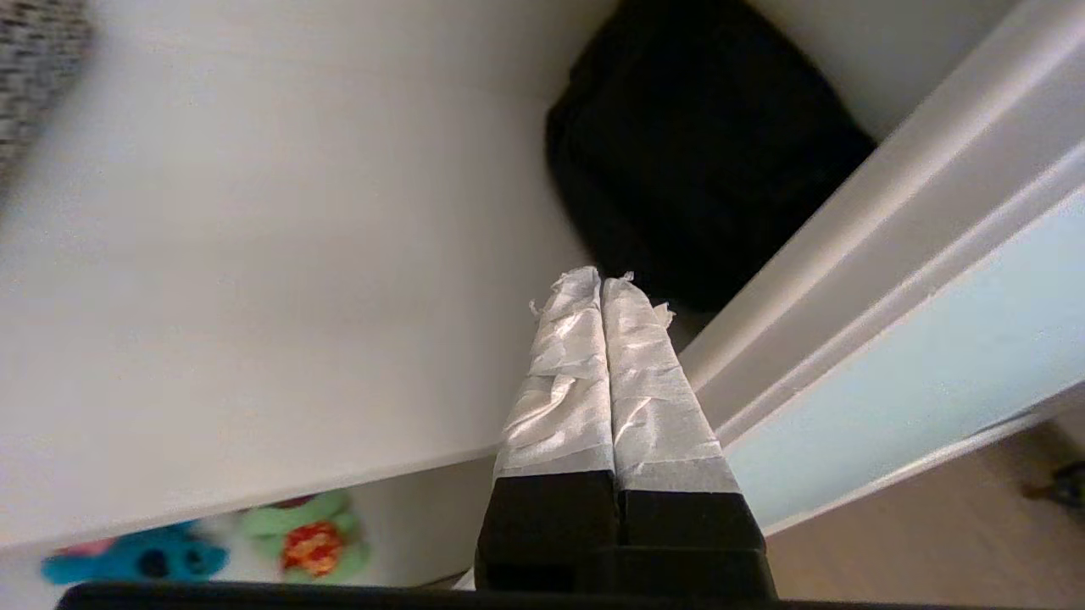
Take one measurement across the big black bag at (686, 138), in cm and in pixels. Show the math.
True size ≈ 28.3 cm
Opposite edges: (583, 246), (785, 36)
Size in pixels = √((785 − 583)² + (246 − 36)²) = 291 px
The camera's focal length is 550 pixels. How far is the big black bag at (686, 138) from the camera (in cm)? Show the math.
Depth = focal length × true size / size in pixels = 550 × 28.3 / 291 = 53.5 cm
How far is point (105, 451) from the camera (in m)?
0.324
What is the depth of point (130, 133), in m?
0.503
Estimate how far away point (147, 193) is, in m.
0.463
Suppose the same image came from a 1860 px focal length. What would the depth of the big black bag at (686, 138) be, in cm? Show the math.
Depth = focal length × true size / size in pixels = 1860 × 28.3 / 291 = 180.9 cm
